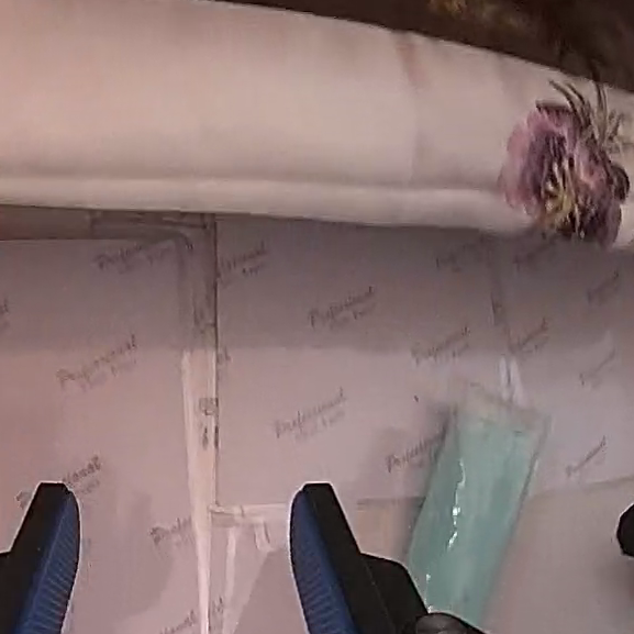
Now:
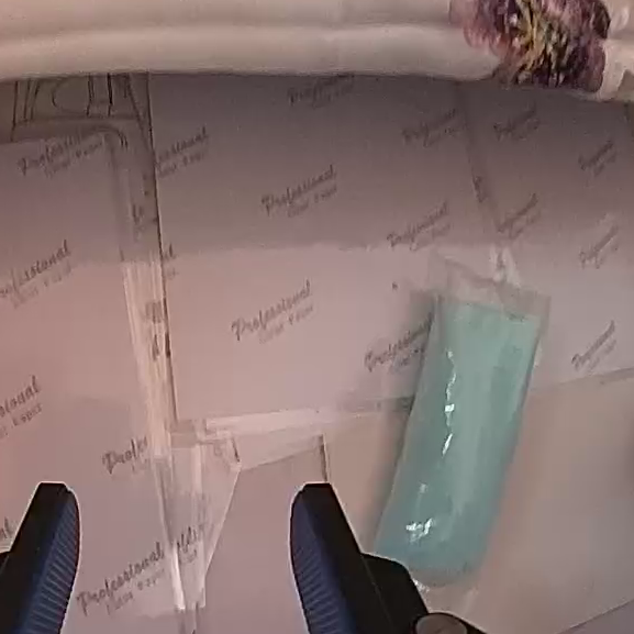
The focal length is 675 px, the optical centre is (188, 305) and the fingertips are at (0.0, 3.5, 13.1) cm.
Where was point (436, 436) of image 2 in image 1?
[442, 533]
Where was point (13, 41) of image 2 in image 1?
[143, 178]
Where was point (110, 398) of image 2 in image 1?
[161, 479]
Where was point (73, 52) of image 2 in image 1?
[192, 193]
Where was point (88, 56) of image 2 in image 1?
[204, 198]
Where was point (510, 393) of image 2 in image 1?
[509, 498]
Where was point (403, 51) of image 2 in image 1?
[456, 209]
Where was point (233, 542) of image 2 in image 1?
[257, 613]
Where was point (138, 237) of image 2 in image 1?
[198, 338]
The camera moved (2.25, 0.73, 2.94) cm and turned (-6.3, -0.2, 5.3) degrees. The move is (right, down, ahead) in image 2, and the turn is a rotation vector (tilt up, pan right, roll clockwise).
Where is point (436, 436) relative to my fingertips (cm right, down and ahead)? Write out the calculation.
Same point in image 1: (442, 533)
Lens distortion: too large to triangulate
Depth ≈ 22.8 cm
Right of the camera ≈ 8.9 cm
Down from the camera ≈ 4.7 cm
From the fingertips = (right, down, depth) − fingertips = (8.9, 4.7, 22.8) − (0.0, 3.5, 13.1) = (8.9, 1.2, 9.7) cm
Is that point where the fingertips would close? no
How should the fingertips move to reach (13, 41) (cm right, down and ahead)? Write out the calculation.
Same point in image 1: (143, 178)
Lens distortion: too large to triangulate
Depth ≈ 12.2 cm
Right of the camera ≈ -3.4 cm
Down from the camera ≈ -5.2 cm
From the fingertips = (right, down, depth) − fingertips = (-3.4, -5.2, 12.2) − (0.0, 3.5, 13.1) = (-3.4, -8.7, -0.9) cm
Is that point where the fingertips would close? no
